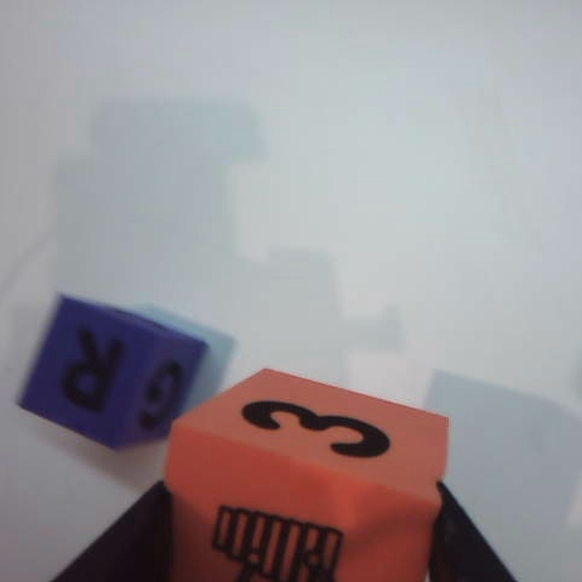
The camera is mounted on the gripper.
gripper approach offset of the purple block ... 0.114 meters
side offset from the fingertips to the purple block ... 0.092 meters left
